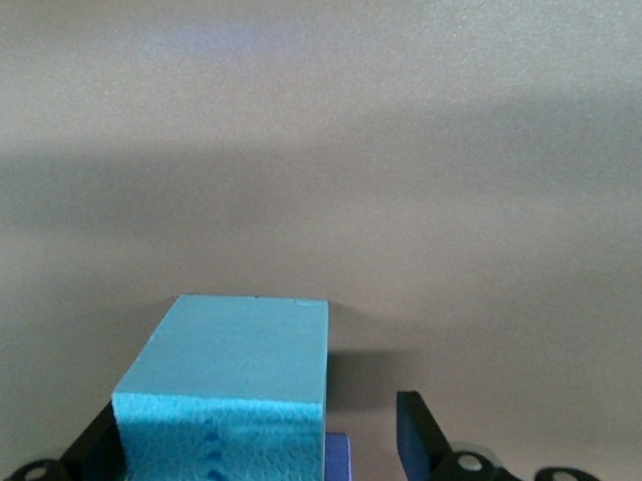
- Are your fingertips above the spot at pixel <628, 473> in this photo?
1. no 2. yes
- 2. yes
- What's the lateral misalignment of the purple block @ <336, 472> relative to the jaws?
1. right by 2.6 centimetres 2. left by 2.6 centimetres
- 1. right by 2.6 centimetres
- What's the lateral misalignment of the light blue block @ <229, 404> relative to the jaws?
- left by 0.8 centimetres
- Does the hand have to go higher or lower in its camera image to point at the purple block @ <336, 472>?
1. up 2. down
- 2. down
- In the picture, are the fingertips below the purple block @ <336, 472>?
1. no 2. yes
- 1. no
